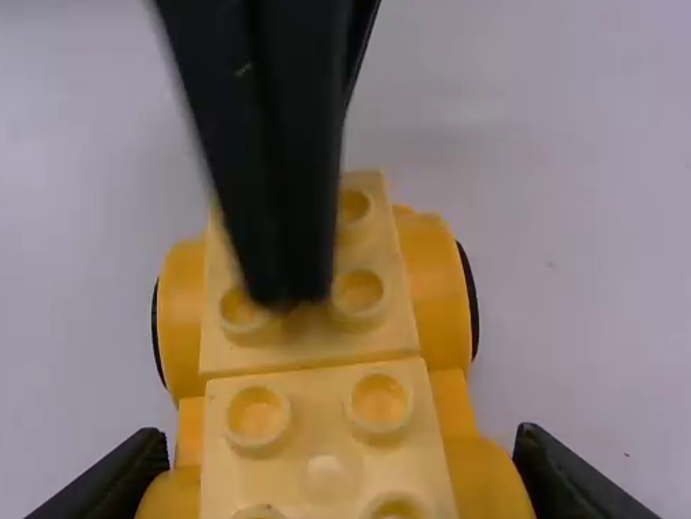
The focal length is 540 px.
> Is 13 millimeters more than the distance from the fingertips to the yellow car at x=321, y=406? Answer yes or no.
no
